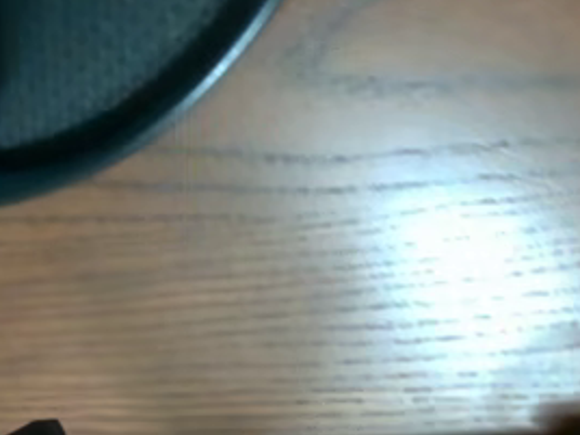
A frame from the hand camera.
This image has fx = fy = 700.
closest to lens, the spot at pixel (559, 308) or the spot at pixel (223, 282): the spot at pixel (559, 308)
nearer to lens (the spot at pixel (78, 399) / the spot at pixel (167, 198)): the spot at pixel (167, 198)
distance between the spot at pixel (167, 198) and the spot at pixel (524, 107): 0.131 meters
the spot at pixel (169, 27) camera distance: 0.234 meters
depth of the spot at pixel (397, 174): 0.237 meters
